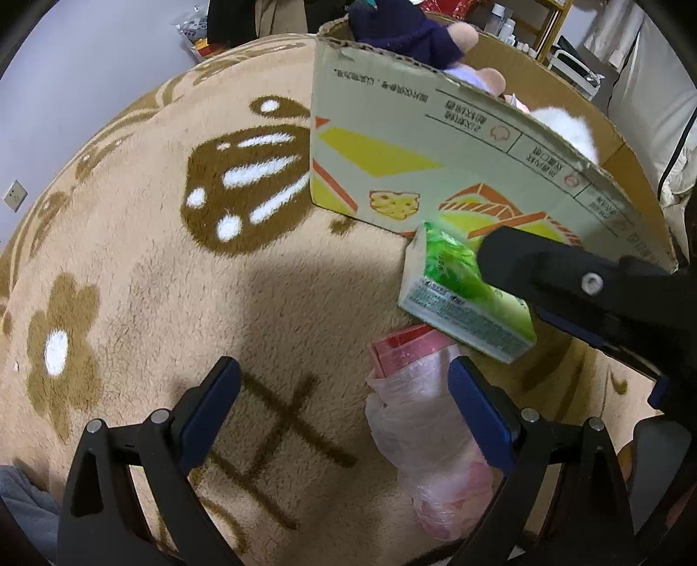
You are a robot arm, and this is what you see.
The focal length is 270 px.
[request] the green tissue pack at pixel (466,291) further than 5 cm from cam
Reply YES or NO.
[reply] YES.
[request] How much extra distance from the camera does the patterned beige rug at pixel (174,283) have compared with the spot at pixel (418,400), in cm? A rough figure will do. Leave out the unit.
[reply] 2
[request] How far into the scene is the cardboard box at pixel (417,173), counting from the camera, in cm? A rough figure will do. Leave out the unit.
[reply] 12
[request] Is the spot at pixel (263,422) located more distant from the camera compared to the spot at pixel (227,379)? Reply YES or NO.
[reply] YES.
